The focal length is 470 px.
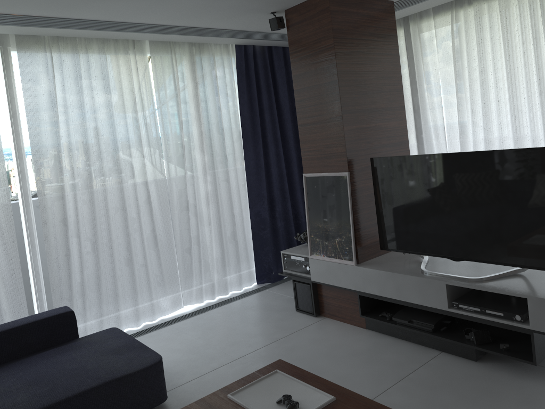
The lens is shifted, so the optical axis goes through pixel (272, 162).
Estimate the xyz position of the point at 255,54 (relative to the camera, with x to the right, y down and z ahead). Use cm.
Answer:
(-18, -118, 511)

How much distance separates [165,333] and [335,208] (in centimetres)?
179

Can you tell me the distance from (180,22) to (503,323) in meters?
3.13

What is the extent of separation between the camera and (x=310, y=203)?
3.86 meters

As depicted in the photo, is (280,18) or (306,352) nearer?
(306,352)

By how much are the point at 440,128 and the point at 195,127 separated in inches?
94.1

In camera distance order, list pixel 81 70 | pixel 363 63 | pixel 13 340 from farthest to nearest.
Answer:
pixel 81 70, pixel 363 63, pixel 13 340

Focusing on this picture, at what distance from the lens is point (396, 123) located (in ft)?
12.8

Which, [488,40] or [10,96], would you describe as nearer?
[10,96]

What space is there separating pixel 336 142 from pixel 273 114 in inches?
68.2

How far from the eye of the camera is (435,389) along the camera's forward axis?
2660 mm

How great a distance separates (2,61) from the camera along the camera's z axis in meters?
3.72

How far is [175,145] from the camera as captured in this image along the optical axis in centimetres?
451

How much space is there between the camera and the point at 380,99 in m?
3.79

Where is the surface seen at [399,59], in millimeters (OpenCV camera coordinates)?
(1073, -871, 3974)

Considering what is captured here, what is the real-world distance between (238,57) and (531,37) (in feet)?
8.94

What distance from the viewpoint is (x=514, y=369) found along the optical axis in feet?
9.05

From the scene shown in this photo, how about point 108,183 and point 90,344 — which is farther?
point 108,183

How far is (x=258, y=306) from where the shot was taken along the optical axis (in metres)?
4.36

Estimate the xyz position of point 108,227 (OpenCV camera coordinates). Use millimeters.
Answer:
(-1408, 560, 4045)

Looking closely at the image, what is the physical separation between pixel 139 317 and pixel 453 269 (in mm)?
2686

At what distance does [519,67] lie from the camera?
3.96 m

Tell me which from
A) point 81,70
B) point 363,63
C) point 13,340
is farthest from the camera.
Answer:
point 81,70
